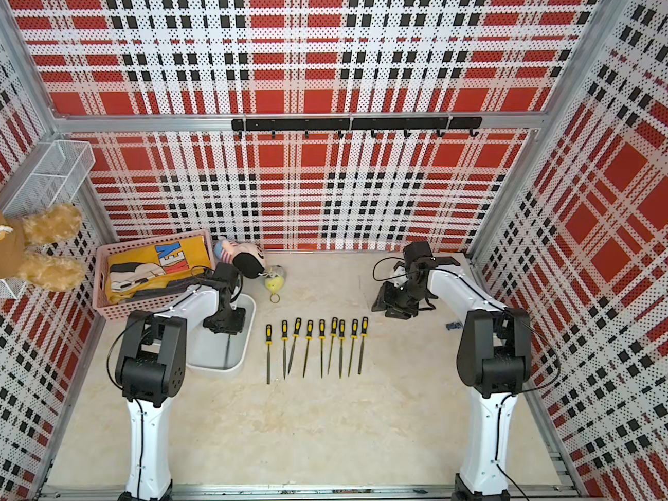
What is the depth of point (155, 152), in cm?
99.7
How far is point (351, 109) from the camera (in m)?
0.92
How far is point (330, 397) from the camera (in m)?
0.93
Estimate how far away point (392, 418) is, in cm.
89.7
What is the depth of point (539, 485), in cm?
81.8
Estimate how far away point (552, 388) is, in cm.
93.4
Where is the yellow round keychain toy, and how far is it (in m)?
(274, 285), 1.107 m
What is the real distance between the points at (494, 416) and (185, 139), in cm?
91.3
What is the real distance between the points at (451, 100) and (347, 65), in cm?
26.7
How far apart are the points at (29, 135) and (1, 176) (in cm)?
15.3
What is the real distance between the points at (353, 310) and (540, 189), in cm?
57.6
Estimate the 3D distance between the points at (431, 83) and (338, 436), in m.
0.84
